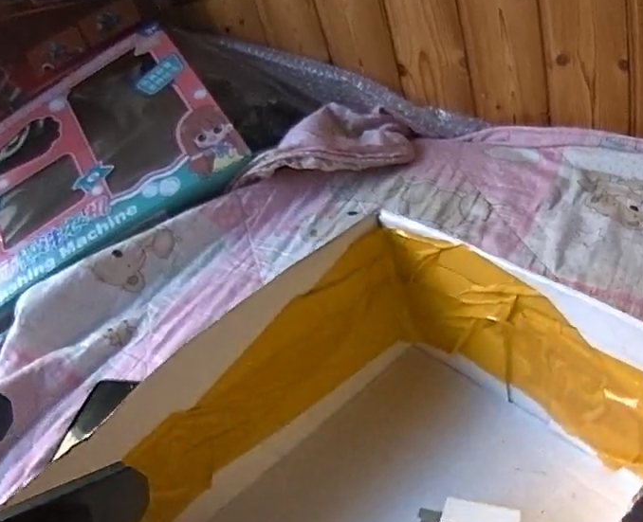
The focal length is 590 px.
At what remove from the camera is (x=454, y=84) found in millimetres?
661

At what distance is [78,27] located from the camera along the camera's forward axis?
724 millimetres

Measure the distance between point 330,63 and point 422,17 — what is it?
0.496 ft

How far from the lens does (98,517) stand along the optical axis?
12.1cm

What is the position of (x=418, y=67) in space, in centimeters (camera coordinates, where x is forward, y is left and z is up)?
(67.2, -11.2, 23.7)

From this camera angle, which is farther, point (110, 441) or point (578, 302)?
point (110, 441)

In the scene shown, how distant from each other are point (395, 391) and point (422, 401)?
0.071 ft

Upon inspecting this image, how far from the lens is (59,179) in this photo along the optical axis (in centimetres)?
66.0

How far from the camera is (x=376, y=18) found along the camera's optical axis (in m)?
0.659

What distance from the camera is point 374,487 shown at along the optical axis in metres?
0.339

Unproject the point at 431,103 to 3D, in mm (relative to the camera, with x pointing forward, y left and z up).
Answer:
(697, -131, 198)

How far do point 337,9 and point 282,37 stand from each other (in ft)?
0.326

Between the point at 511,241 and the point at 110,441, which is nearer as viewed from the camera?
the point at 110,441

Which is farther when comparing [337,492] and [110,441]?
[337,492]

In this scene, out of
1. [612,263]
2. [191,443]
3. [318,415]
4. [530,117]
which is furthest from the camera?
[530,117]

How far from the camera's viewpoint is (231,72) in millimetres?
773

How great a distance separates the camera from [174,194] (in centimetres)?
61.8

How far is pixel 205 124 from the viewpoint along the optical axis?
0.658 m

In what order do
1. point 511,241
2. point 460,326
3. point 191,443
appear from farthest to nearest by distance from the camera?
1. point 511,241
2. point 460,326
3. point 191,443

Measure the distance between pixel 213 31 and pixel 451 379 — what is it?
25.05 inches

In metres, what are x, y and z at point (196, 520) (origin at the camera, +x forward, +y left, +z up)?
(0.345, 0.083, -0.165)

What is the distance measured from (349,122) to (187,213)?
223 mm

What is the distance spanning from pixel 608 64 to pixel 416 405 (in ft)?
1.371
